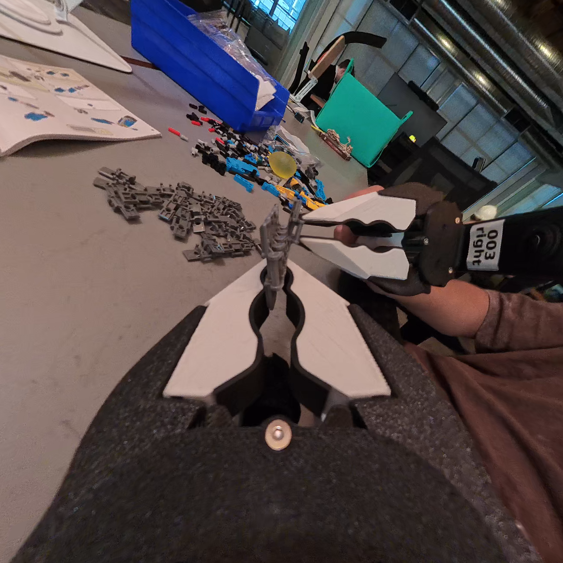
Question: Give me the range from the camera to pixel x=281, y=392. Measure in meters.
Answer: roughly 0.177 m

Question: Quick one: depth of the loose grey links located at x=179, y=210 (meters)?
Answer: roughly 0.236 m

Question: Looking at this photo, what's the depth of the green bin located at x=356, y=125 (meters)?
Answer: roughly 1.247 m

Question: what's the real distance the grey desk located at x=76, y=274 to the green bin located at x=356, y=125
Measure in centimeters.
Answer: roughly 146.5 cm

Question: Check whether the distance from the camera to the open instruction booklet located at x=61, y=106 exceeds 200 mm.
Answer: yes

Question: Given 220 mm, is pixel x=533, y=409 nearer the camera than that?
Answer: no

